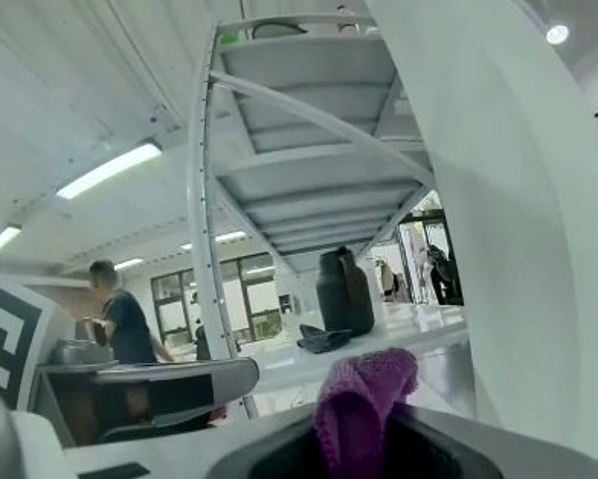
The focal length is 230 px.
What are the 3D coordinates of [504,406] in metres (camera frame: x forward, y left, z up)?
(0.201, -0.305, -0.255)

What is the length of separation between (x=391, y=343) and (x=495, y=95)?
0.428 m

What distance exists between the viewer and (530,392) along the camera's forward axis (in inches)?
6.25

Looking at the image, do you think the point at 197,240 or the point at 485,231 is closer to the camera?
the point at 485,231

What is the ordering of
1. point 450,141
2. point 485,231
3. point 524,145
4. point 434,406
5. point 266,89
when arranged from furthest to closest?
point 434,406, point 266,89, point 450,141, point 485,231, point 524,145

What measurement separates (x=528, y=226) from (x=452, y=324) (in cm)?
27.6

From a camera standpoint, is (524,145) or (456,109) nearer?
(524,145)

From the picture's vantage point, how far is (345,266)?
51.9 cm

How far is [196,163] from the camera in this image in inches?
16.96

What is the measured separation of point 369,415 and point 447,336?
391 mm

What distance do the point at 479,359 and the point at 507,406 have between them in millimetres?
94

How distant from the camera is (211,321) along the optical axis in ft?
1.238

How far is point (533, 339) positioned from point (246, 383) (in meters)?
0.324

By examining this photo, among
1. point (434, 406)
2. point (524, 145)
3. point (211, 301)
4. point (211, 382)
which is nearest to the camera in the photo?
point (211, 382)

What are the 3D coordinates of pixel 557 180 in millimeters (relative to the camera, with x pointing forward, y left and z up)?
(142, -250, 78)

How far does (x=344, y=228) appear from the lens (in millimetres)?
1071

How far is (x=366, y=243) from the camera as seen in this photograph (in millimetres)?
1475

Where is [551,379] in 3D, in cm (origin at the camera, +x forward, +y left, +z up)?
(13.1, -28.9, -15.7)

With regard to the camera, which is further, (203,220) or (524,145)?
(203,220)

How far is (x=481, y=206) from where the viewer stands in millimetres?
263

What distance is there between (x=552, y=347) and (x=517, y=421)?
155 millimetres

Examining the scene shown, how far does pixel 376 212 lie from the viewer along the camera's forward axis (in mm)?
913

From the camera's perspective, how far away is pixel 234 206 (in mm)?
642
